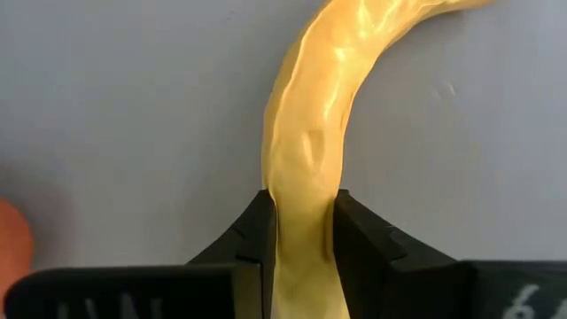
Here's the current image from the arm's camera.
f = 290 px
<question>between the spot at pixel (407,242) and the spot at pixel (31,50) which is further from camera</question>
<answer>spot at pixel (31,50)</answer>
<question>What's the z-distance of the spot at pixel (130,92) from the camera in centimetres? Just the number.</question>
<answer>13.6</answer>
<question>Tell me how far it is between the spot at pixel (176,163) and the spot at pixel (73,66). I need it in centimetres. Just the number.</question>
<answer>7.0</answer>
<question>Report the depth value at the spot at pixel (155,187). I need it in centimetres. Just the number.</question>
<answer>13.4</answer>
<question>Measure how far the spot at pixel (454,248) and the spot at pixel (155,187) are from each other. I need it in centimetres. Just the number.</question>
<answer>13.9</answer>
<question>What's the distance from my viewpoint to the spot at pixel (176,163) in centimetres? Just the number.</question>
<answer>13.4</answer>
<question>Check whether the distance from the camera to the spot at pixel (454,248) exceeds 6 cm. Yes or no?</question>
<answer>yes</answer>
